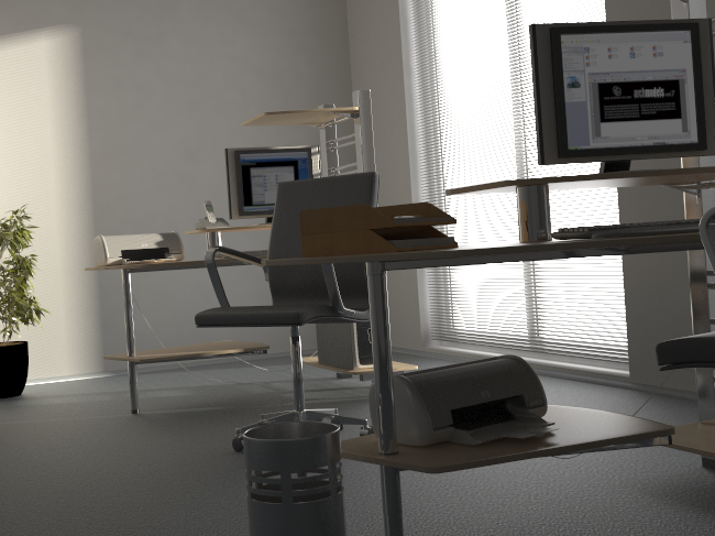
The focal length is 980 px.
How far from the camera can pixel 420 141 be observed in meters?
6.41

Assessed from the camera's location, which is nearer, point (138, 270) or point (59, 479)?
point (59, 479)

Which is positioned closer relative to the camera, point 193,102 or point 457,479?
point 457,479

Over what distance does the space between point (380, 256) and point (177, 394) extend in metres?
3.50

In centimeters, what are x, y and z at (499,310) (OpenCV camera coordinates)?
(85, 26, 595)

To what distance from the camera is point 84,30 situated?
20.8 feet

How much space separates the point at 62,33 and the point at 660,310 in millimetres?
4138

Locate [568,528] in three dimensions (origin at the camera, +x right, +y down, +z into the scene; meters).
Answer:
(0.53, 0.66, 2.53)

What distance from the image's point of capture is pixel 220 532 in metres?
2.65

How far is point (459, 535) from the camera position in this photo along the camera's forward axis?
8.25 feet

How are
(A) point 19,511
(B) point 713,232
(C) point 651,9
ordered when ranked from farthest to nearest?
(C) point 651,9 → (A) point 19,511 → (B) point 713,232

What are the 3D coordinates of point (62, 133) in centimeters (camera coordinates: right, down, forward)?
(-194, -88, 627)

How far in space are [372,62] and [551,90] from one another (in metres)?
4.34

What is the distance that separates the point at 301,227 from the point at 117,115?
172 inches

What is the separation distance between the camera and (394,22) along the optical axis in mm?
6496

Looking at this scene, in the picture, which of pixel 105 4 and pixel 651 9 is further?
pixel 105 4

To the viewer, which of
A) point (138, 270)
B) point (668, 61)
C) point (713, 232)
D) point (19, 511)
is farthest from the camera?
point (138, 270)

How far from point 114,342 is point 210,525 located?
3891 millimetres

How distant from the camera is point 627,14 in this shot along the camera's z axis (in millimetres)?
4491

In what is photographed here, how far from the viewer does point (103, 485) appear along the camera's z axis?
10.7 feet

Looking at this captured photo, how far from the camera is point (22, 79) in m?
6.17

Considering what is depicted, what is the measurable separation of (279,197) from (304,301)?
47cm

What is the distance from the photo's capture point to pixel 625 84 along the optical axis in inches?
105
